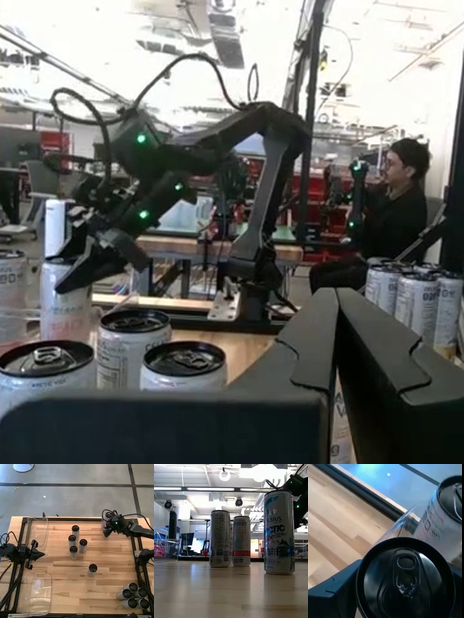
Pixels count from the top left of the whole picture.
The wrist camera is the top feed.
**Question:** Please compute the straight-line distance between point 217,221 and point 253,340. (Unit: meters) Round it. Just the number.
**Answer:** 1.45

**Question:** Please compute the straight-line distance between point 77,187 and point 131,22. (Unit: meters) Round it. Just the number.
**Answer:** 4.50

**Question:** Please compute the straight-line distance between point 127,63 and point 230,329. (Unit: meters) Round it. Just the number.
**Answer:** 4.69

**Question:** Relative to the camera, is point 412,378 nearer than point 77,187? Yes or no?
**Answer:** Yes.

**Question:** How far does the camera sit from point 217,221 (meters)? Round it. Just the number.
**Answer:** 2.16

